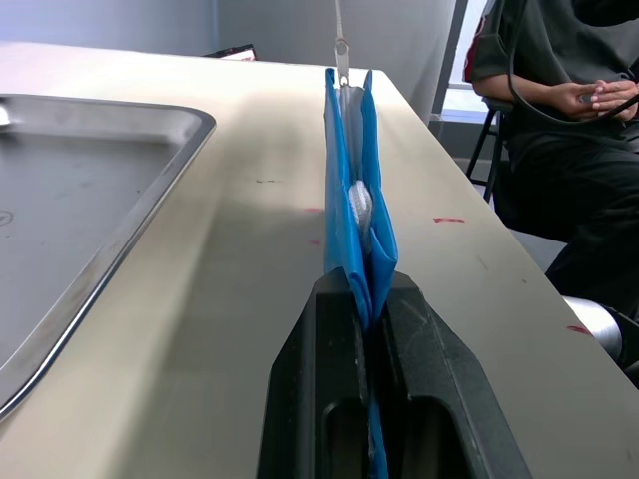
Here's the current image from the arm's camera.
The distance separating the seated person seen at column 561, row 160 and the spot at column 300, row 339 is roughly 101.8 cm.
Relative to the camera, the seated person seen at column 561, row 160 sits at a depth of 89.1 cm.
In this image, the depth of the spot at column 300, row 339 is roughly 6.7 cm.
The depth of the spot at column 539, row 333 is 16.9 cm.
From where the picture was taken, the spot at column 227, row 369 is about 14.1 cm away.
